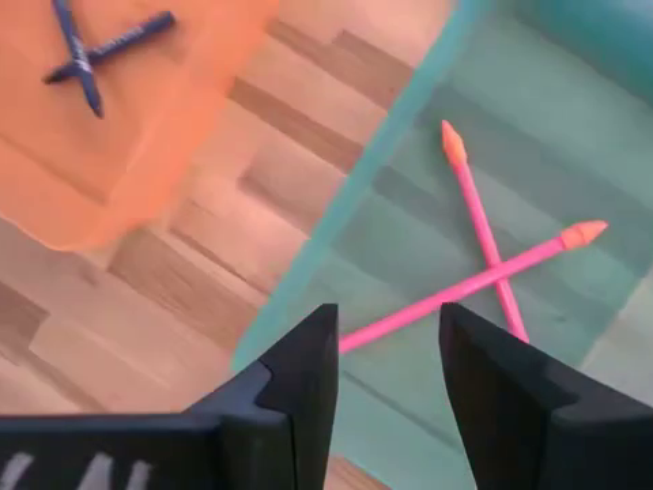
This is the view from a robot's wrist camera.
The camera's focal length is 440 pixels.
Operator: Say how the jaws should travel, in their own frame, to arrive at the light green-teal bin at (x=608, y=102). (in centimetres)
Robot: Right: 13.9 centimetres, up: 4.4 centimetres and forward: 17.5 centimetres
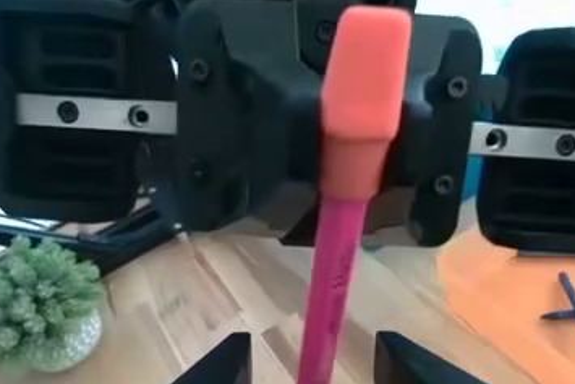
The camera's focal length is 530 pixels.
Operator: Say how the jaws should travel, in their own frame, to arrive at the pink pencil. (in centimetres)
Robot: Right: 0.6 centimetres, up: 4.9 centimetres and back: 0.3 centimetres
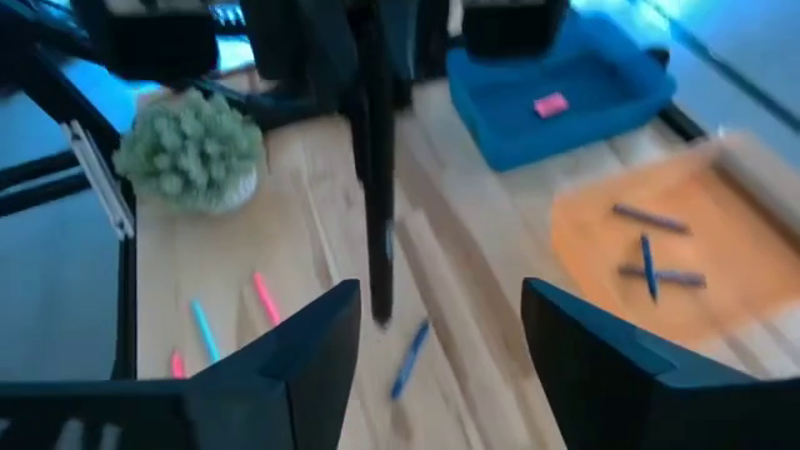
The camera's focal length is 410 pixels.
Operator: Say how the jaws should travel, in their own frame, to arrive at the pen at (x=409, y=361). (in centimetres)
Robot: Left: 1.0 centimetres, down: 22.3 centimetres and forward: 24.8 centimetres
